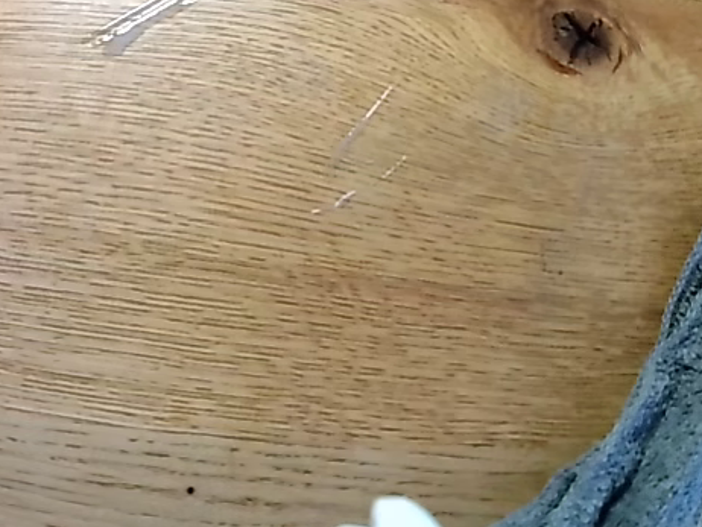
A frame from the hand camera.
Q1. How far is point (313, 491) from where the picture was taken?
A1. It's roughly 13.8 cm from the lens.

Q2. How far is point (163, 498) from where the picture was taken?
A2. It's roughly 13.4 cm from the lens.

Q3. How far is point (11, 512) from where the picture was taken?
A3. It's roughly 12.8 cm from the lens.

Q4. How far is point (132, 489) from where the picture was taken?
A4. It's roughly 13.3 cm from the lens.

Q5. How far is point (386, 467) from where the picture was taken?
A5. It's roughly 14.1 cm from the lens.

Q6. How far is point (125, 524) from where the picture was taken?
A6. It's roughly 13.1 cm from the lens.

